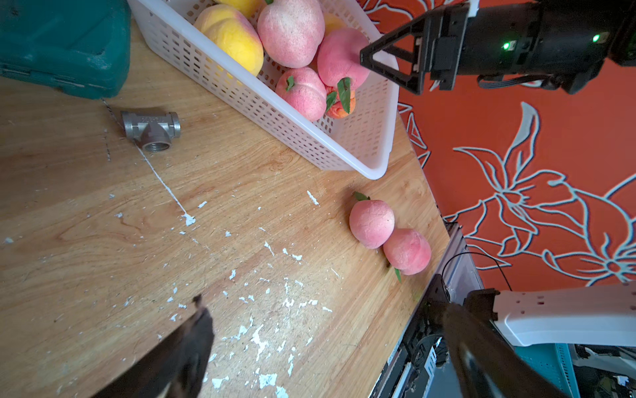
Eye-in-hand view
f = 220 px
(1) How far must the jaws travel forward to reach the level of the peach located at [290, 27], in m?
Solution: 0.229
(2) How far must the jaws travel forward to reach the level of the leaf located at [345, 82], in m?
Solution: 0.273
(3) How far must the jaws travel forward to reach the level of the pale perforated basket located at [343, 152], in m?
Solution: 0.194
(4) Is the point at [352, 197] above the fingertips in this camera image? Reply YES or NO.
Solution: YES
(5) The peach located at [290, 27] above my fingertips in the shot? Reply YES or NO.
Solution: YES
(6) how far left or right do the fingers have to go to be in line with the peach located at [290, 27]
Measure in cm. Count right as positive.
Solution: -3.4
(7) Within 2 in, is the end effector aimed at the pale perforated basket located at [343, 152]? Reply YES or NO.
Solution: YES
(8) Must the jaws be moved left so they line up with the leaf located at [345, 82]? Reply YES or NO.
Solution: NO
